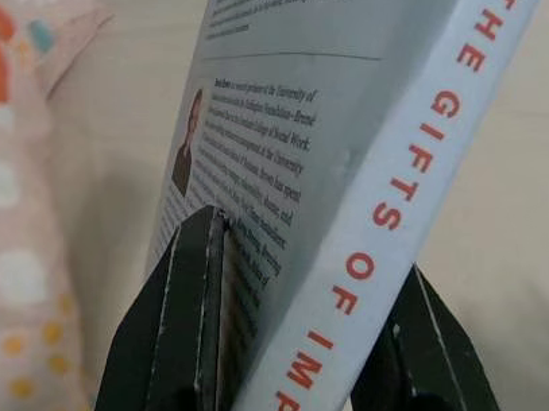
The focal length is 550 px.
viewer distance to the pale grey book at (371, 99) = 0.072 metres.
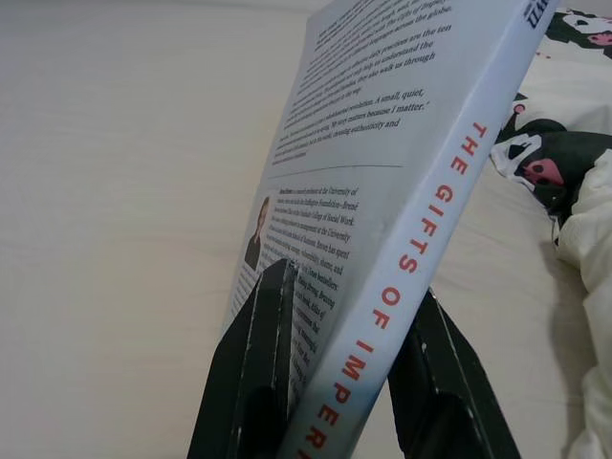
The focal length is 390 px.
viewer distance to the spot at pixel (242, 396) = 0.062 metres.
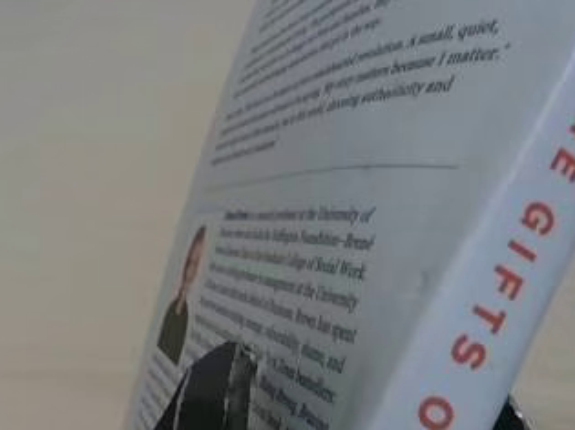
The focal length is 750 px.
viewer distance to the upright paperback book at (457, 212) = 0.078 metres.
